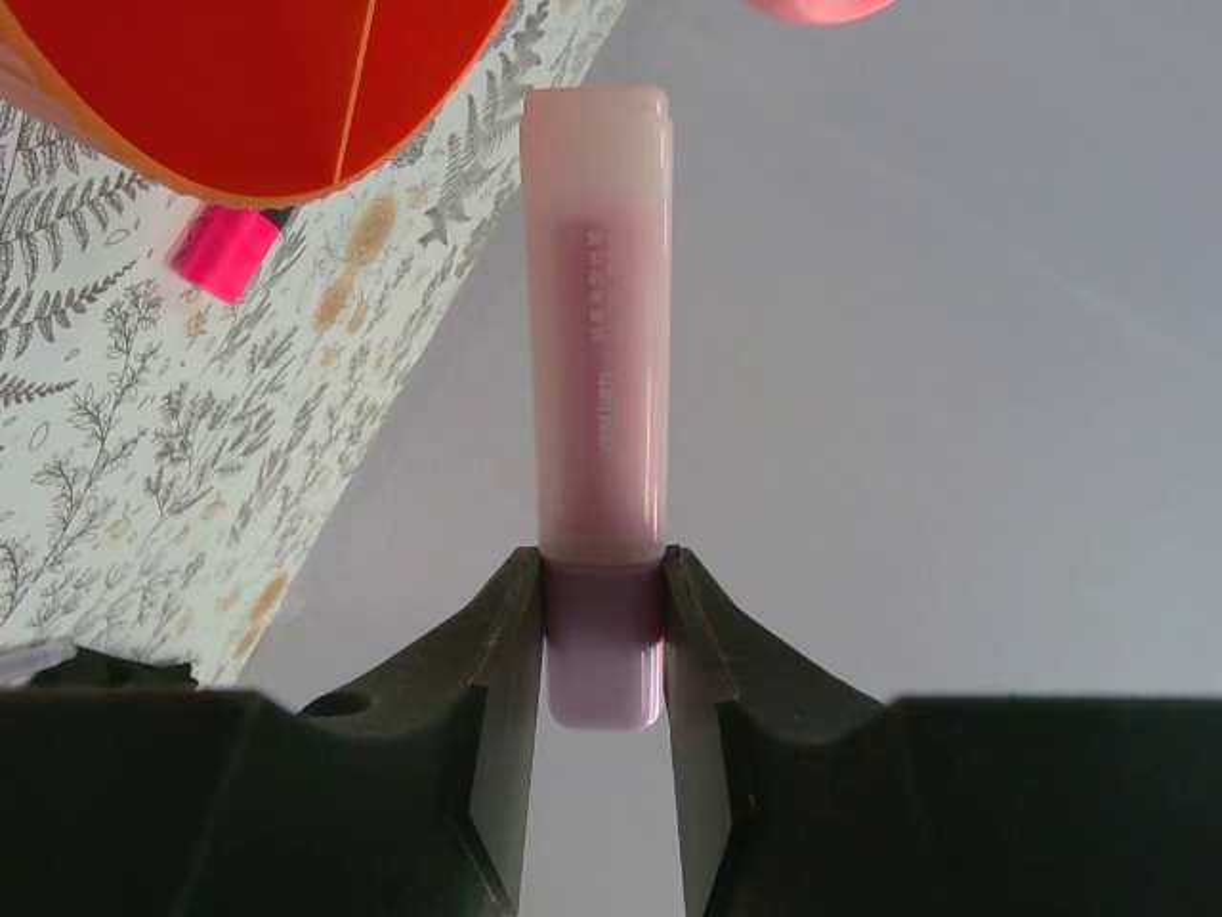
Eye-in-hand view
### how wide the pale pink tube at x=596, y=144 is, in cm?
Approximately 2.2 cm.

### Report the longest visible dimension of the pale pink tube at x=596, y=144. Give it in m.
Approximately 0.107 m.

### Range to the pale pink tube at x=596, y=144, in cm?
Approximately 11.0 cm.

